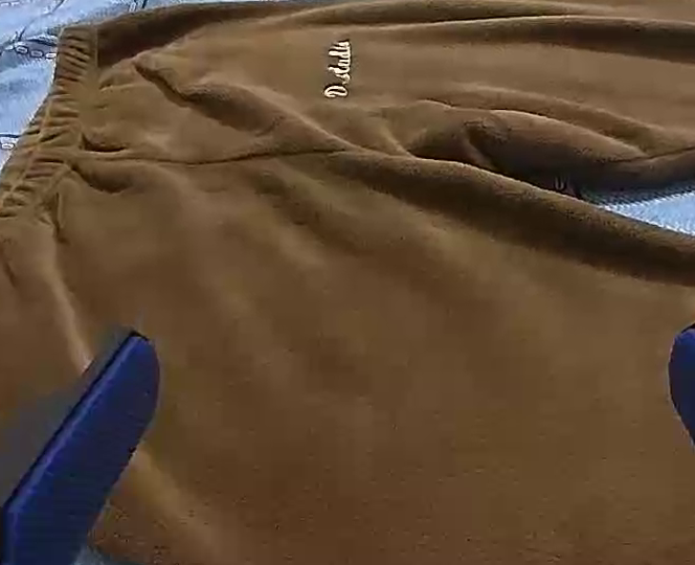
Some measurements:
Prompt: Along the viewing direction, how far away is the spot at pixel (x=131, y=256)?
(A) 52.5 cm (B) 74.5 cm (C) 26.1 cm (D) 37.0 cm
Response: (D)

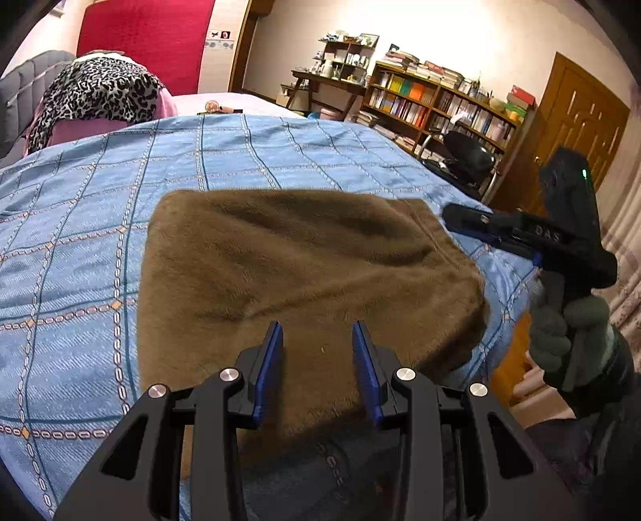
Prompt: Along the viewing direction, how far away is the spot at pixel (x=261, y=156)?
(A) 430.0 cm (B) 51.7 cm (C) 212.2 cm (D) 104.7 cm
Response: (B)

